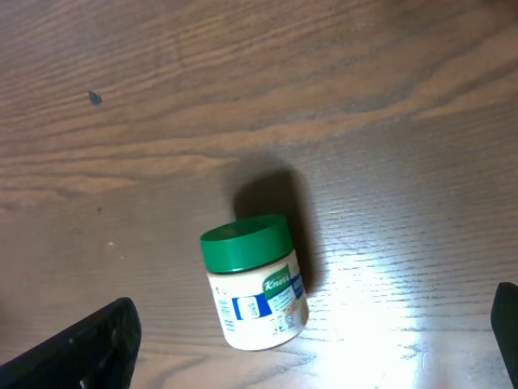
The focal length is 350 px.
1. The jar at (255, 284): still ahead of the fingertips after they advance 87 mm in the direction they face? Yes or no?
Yes
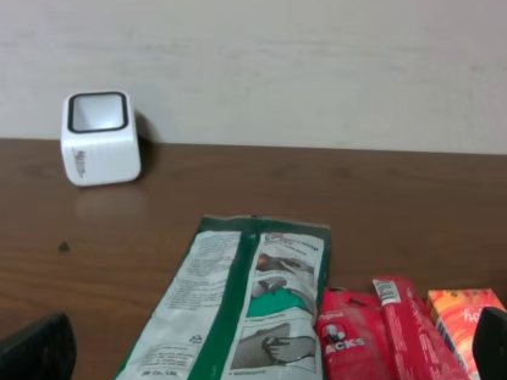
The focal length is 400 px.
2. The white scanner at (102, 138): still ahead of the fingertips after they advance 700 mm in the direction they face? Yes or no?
No
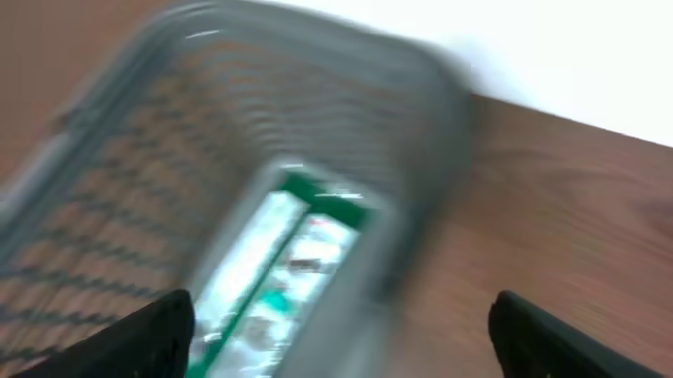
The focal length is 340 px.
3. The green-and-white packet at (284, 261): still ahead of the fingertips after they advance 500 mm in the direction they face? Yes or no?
No
